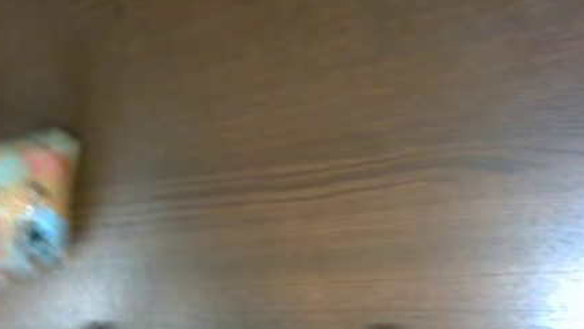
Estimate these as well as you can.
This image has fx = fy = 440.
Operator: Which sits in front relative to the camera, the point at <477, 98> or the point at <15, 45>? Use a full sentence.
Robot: Between the point at <477, 98> and the point at <15, 45>, the one that comes first in depth is the point at <477, 98>.
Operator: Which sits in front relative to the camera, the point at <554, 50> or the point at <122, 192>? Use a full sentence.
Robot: Between the point at <554, 50> and the point at <122, 192>, the one that comes first in depth is the point at <554, 50>.
